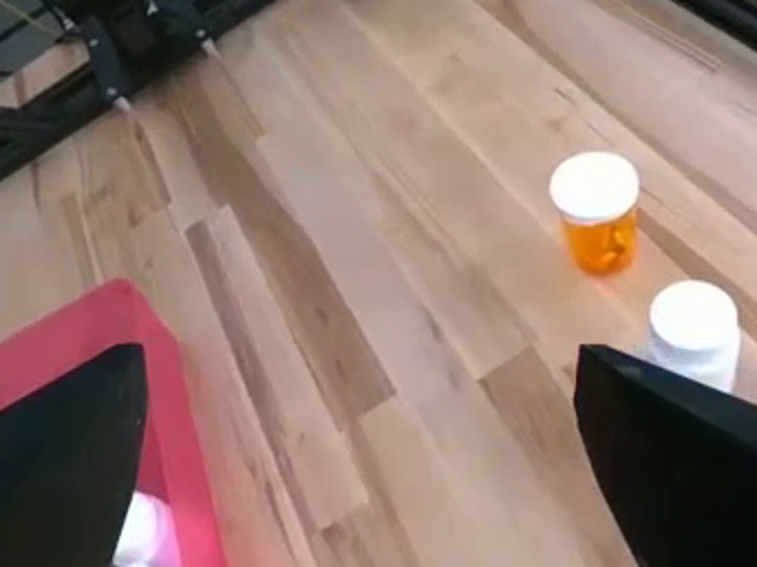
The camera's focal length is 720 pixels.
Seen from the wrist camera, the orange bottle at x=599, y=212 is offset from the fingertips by fifteen centimetres right.
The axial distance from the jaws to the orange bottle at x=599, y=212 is twenty-seven centimetres.
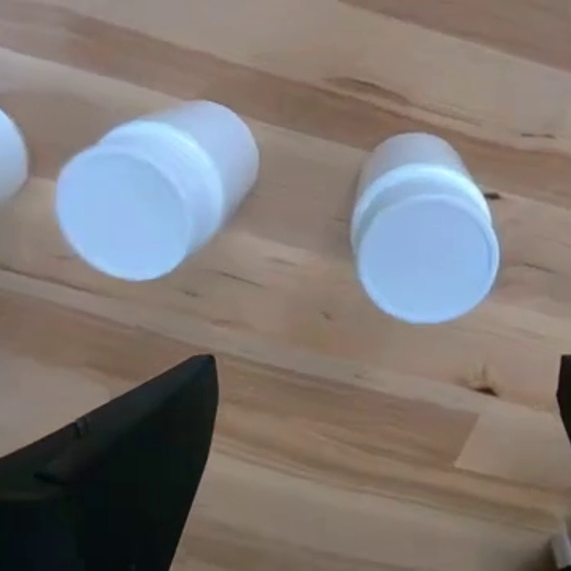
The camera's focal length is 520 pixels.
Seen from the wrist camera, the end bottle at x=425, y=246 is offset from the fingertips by one centimetre right.
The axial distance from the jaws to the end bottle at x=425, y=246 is three centimetres.
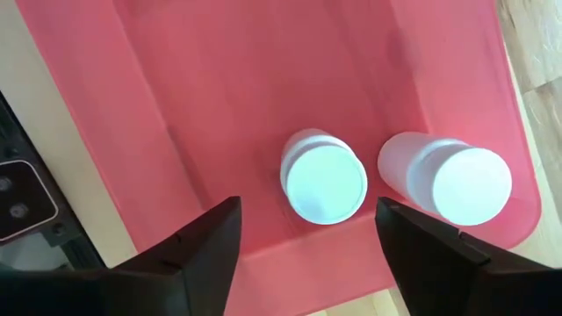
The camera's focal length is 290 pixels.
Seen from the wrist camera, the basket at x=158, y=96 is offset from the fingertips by ten centimetres left.
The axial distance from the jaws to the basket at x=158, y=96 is ten centimetres.
